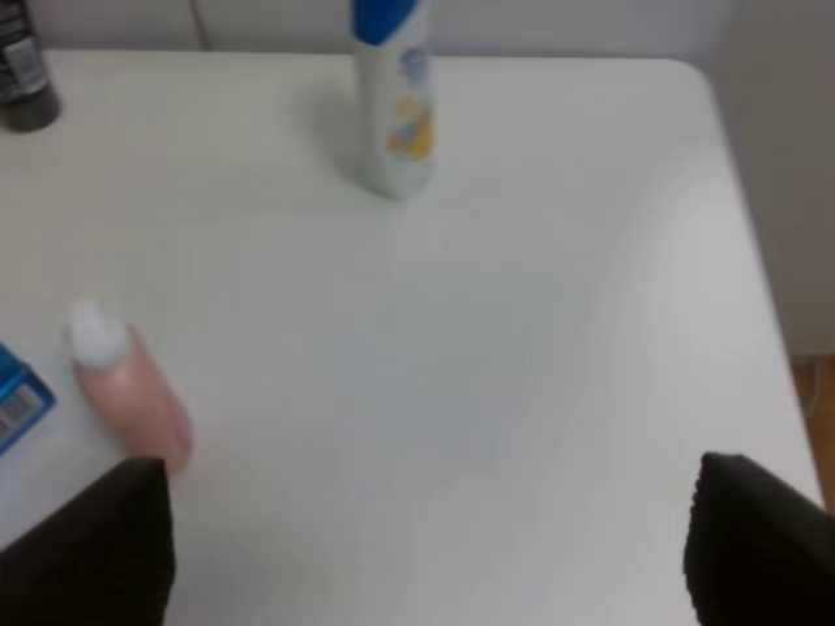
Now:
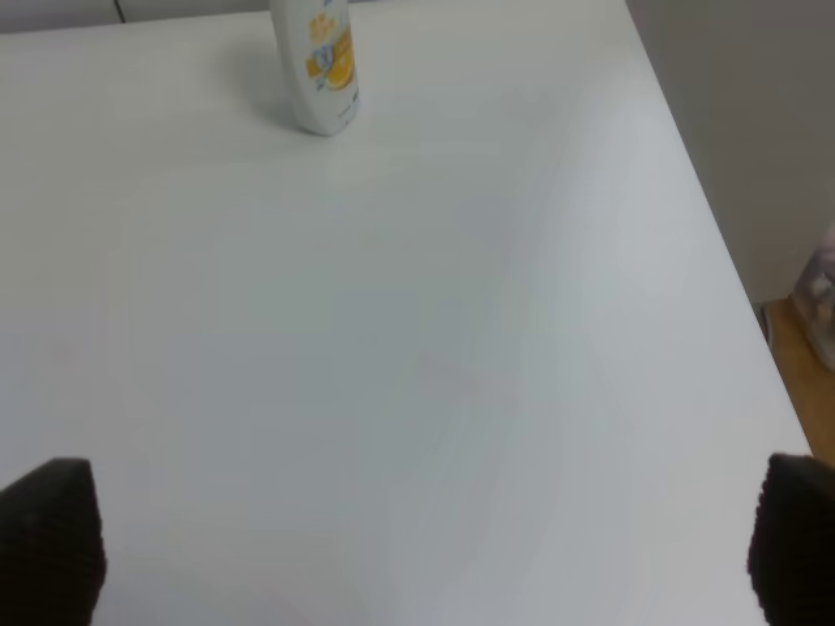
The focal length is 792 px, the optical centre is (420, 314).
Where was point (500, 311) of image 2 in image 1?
[551, 413]
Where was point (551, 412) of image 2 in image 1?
[591, 533]
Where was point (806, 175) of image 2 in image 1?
out of view
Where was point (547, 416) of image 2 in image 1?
[587, 537]
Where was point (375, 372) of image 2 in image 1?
[421, 465]
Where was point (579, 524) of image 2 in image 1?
out of view
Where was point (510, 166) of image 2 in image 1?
[578, 253]
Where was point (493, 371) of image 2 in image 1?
[538, 479]
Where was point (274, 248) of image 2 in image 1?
[335, 318]
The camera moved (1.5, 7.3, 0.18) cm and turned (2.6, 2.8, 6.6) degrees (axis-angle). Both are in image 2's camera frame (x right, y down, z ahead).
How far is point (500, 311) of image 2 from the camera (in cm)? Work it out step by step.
Same point in image 1: (551, 413)
Lens distortion: small
With the camera's turn undone = (551, 413) rotated by (-2.6, -2.8, -6.6) degrees = (525, 435)
Disparity in y = 435 − 311 = 124 px
Pixels from centre = 435 − 314 = 121 px
Depth = (focal length × move down − pixels from centre × move ahead) / disparity = (792 × 7.3 − 121 × 0.18) / 124 = (5781.6 − 21.78) / 124 = 5759.82 / 124 = 46.5 cm
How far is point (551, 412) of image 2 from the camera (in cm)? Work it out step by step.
Same point in image 1: (591, 533)
Lens distortion: small
With the camera's turn undone = (591, 533) rotated by (-2.6, -2.8, -6.6) degrees = (579, 551)
Disparity in y = 551 − 412 = 139 px
Pixels from centre = 551 − 314 = 237 px
Depth = (focal length × move down − pixels from centre × move ahead) / disparity = (792 × 7.3 − 237 × 0.18) / 139 = (5781.6 − 42.66) / 139 = 5738.94 / 139 = 41.3 cm
